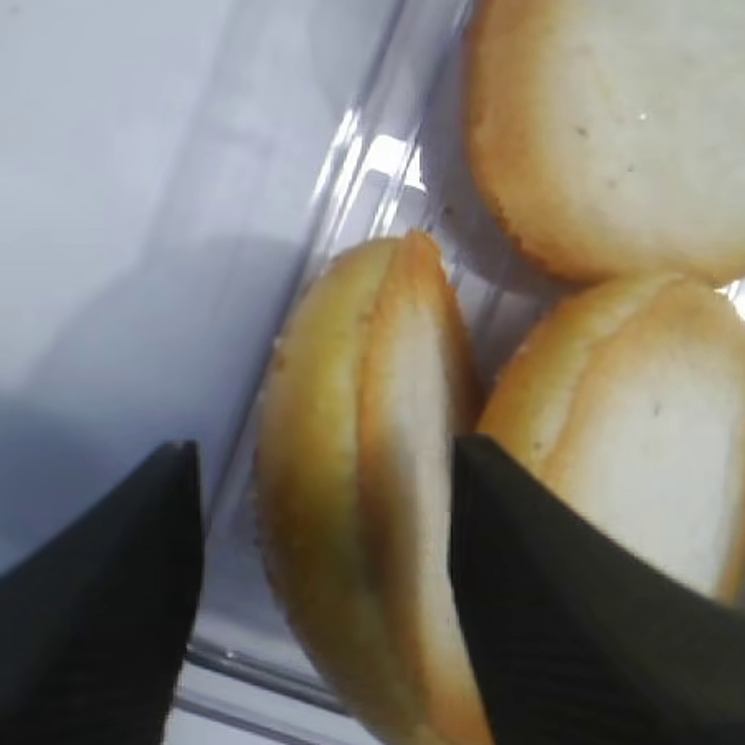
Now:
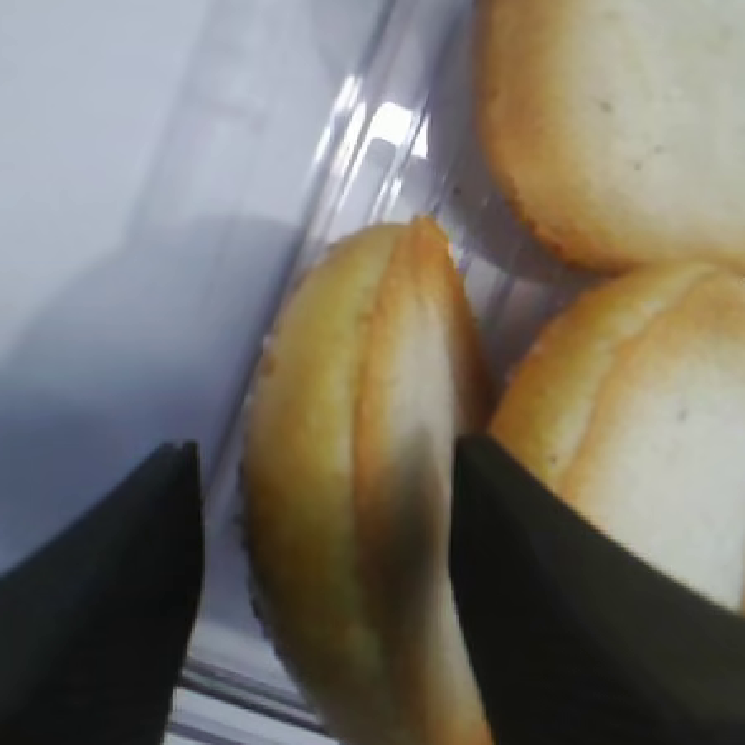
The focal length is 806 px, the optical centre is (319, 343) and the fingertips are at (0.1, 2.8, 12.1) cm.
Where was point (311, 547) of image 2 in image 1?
[321, 519]
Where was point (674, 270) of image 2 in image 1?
[647, 278]
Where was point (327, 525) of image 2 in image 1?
[334, 498]
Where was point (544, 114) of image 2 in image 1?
[526, 138]
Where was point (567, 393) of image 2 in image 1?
[549, 386]
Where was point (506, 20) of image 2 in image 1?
[491, 53]
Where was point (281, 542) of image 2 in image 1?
[293, 514]
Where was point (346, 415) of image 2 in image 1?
[350, 401]
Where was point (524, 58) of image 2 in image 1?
[507, 87]
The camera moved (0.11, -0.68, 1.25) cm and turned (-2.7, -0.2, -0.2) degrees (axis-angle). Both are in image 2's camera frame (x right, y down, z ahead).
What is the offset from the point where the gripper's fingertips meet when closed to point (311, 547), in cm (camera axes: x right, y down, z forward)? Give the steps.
Same point in image 1: (321, 519)
Lens distortion: small
With the camera's turn undone = (321, 519) rotated by (2.7, 0.2, 0.2) degrees = (323, 480)
Disparity in y = 480 - 547 = -67 px
Pixels from centre = 480 - 343 = 137 px
Depth = (focal length * move down - pixels from centre * move ahead) / disparity = (806 * (-0.68) - 137 * 1.25) / (-67) = (-548.08 - 171.25) / (-67) = -719.33 / (-67) = 10.7 cm
Right of the camera = (x - centre x) * depth / focal length = (311 - 319) * 10.7 / 806 = -0.1 cm
Down from the camera = (y - centre y) * depth / focal length = (547 - 343) * 10.7 / 806 = 2.7 cm
Offset = (right, down, depth) - fingertips = (-0.1, 2.7, 10.7) - (0.1, 2.8, 12.1) = (-0.2, -0.1, -1.4) cm
Between the fingers? yes
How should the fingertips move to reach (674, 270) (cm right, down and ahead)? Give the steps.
Same point in image 1: (647, 278)
Lens distortion: small
With the camera's turn undone = (647, 278) rotated by (2.7, 0.2, 0.2) degrees = (652, 241)
Disparity in y = 241 - 270 = -29 px
Pixels from centre = 241 - 343 = -102 px
Depth = (focal length * move down - pixels from centre * move ahead) / disparity = (806 * (-0.68) - (-102) * 1.25) / (-29) = (-548.08 - (-127.5)) / (-29) = -420.58 / (-29) = 14.5 cm
Right of the camera = (x - centre x) * depth / focal length = (674 - 319) * 14.5 / 806 = 6.4 cm
Down from the camera = (y - centre y) * depth / focal length = (270 - 343) * 14.5 / 806 = -1.3 cm
Offset = (right, down, depth) - fingertips = (6.4, -1.3, 14.5) - (0.1, 2.8, 12.1) = (6.3, -4.1, 2.4) cm
Between the fingers? no
